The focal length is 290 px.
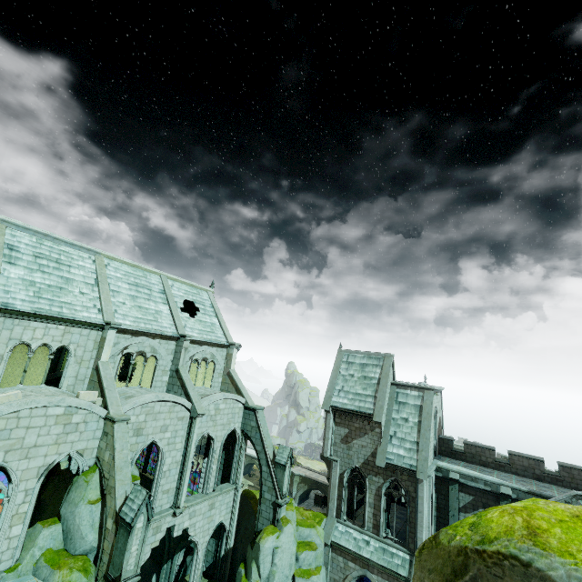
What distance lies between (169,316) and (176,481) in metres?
12.4

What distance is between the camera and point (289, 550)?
67.9ft

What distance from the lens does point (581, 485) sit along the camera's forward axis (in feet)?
71.8

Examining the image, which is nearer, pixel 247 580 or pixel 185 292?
pixel 247 580

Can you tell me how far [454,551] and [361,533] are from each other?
24.0 metres

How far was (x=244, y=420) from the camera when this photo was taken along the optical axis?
25266 millimetres

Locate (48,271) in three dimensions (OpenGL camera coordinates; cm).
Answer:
(-1589, 128, -1908)

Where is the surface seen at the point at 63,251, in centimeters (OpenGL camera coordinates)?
(-1651, 287, -2109)

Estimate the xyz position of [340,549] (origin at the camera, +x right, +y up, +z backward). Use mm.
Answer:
(3893, -20323, -22859)

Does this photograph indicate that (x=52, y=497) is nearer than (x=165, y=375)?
No

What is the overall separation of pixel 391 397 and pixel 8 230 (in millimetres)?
31215

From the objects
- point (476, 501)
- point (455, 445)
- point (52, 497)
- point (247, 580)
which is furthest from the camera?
point (455, 445)

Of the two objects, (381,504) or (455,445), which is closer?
(381,504)

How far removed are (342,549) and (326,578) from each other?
8.36 ft

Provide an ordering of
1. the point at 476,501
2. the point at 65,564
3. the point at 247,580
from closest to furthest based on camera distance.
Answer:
the point at 65,564 < the point at 247,580 < the point at 476,501

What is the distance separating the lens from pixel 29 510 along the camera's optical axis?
1354cm

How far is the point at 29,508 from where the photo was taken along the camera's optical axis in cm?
1350

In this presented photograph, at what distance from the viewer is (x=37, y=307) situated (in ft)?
55.1

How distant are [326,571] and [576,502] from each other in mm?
17905

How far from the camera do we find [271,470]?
890 inches

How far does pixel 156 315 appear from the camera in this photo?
24.0 m

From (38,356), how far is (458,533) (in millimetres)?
30517

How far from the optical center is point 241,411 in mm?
25406
